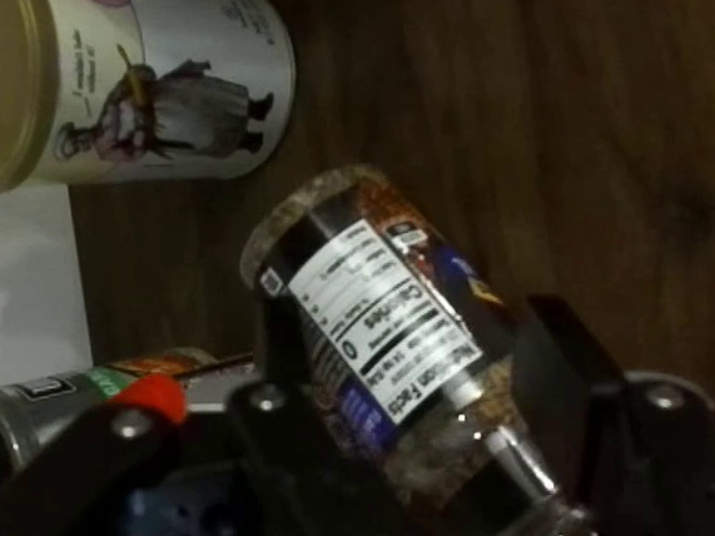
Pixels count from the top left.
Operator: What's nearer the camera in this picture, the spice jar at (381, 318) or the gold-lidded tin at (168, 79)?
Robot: The spice jar.
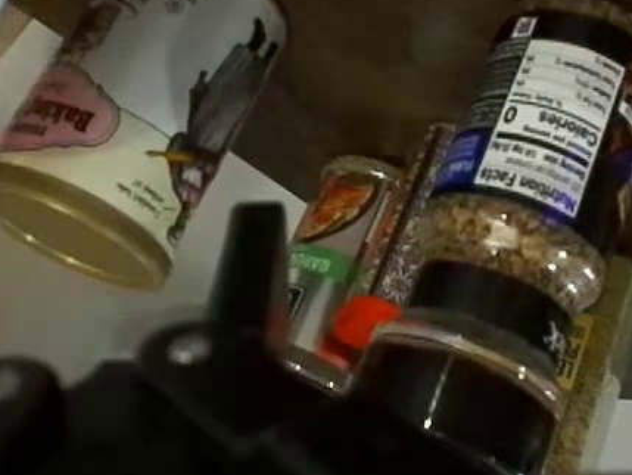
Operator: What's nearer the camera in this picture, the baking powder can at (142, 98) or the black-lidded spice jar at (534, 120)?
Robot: The black-lidded spice jar.
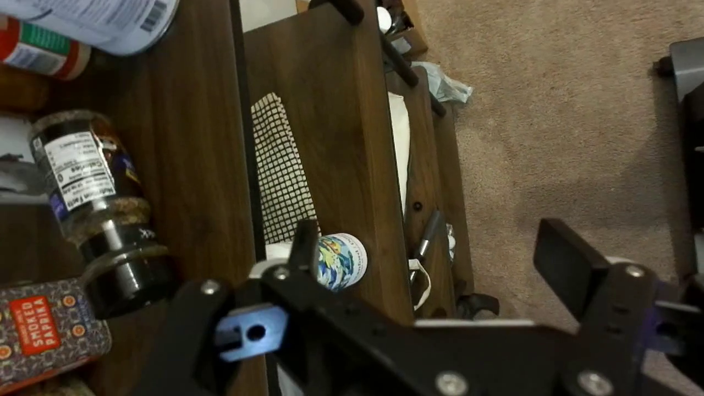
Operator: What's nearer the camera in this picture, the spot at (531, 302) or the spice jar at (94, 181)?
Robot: The spice jar at (94, 181).
